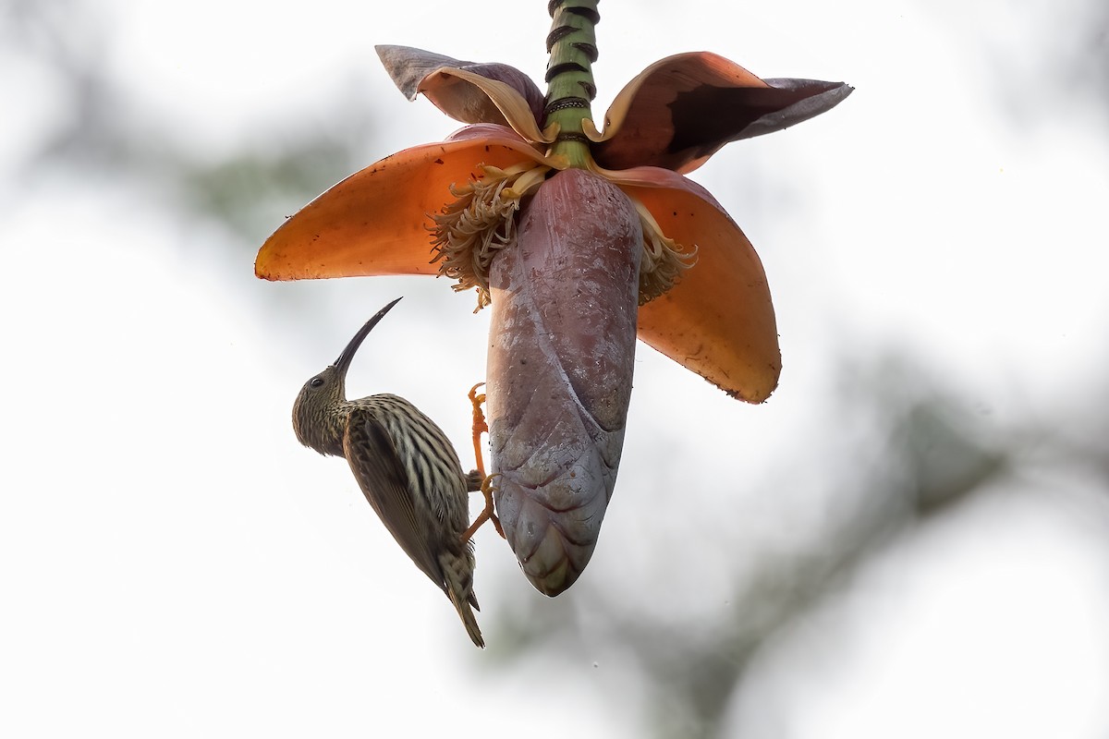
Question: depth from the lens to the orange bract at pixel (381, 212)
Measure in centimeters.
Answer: ~76.6 cm.

